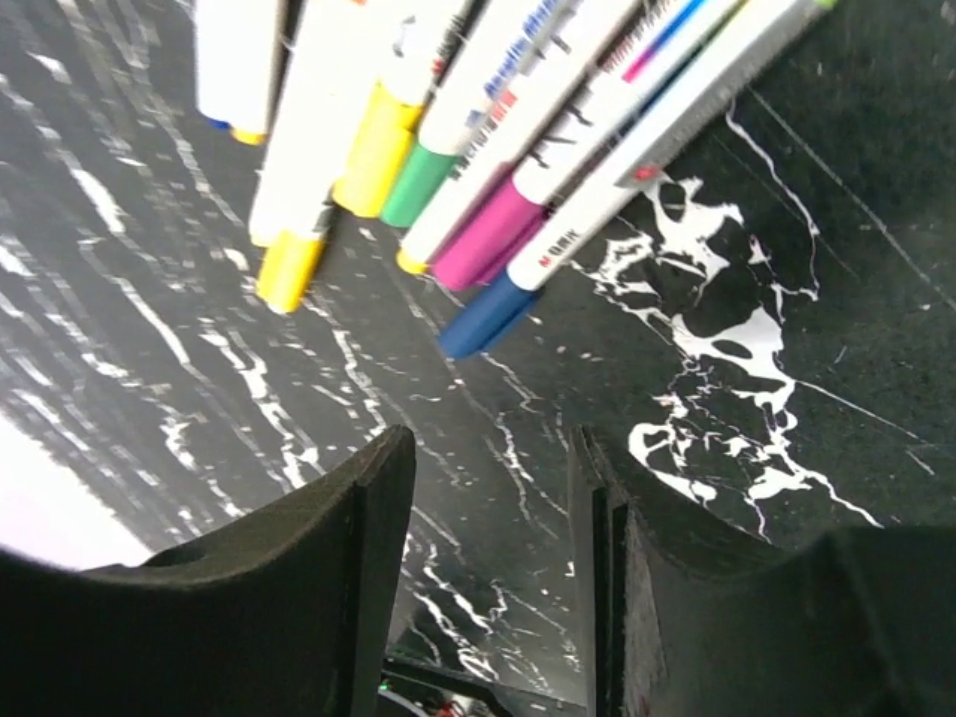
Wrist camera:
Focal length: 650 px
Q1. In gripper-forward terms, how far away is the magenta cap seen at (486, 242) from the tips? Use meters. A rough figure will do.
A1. 0.05 m

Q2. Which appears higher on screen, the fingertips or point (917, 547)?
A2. the fingertips

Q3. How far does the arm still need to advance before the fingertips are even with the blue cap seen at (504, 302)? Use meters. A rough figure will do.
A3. 0.04 m

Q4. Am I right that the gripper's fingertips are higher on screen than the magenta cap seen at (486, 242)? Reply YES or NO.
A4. NO

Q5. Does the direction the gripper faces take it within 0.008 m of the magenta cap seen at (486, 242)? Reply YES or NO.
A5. NO

